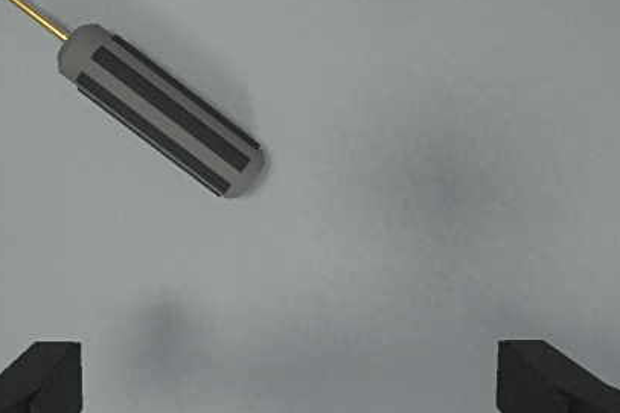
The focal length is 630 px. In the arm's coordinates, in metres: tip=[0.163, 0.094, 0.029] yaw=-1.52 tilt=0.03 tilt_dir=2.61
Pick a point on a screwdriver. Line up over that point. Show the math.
Screwdriver: pixel (133, 89)
Spot straight below the gripper: (281, 279)
Error right in the image ≈ -0.047 m
Error up in the image ≈ 0.067 m
Image right, in the arm's axes = (cos(yaw), sin(yaw)) = (cos(-1.52), sin(-1.52)) = (0.051, -0.999)
Image up, in the arm's axes = (-sin(yaw), cos(yaw)) = (0.999, 0.051)
Move = error right × image right + error up × image up = -0.047 × (0.051, -0.999) + 0.067 × (0.999, 0.051) = (0.065, 0.050) m
New position = tip + move = (0.163, 0.094) + (0.065, 0.050) = (0.228, 0.144) m
Length of the move = √(0.065² + 0.050²) = 0.082 m
Already lined up (within 0.02 m)? 0.082 ≥ 0.02, so no
